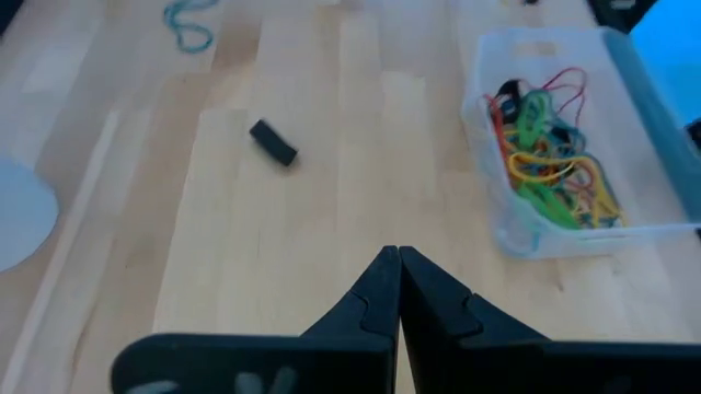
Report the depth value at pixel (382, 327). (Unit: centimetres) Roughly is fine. 6 centimetres
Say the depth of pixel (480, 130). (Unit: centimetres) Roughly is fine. 35 centimetres
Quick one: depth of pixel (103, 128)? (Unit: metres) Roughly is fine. 0.35 metres
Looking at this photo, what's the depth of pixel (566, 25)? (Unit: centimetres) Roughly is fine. 45 centimetres
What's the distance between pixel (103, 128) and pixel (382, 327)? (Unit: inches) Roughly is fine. 15 inches
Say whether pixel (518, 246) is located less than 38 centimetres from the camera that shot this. Yes
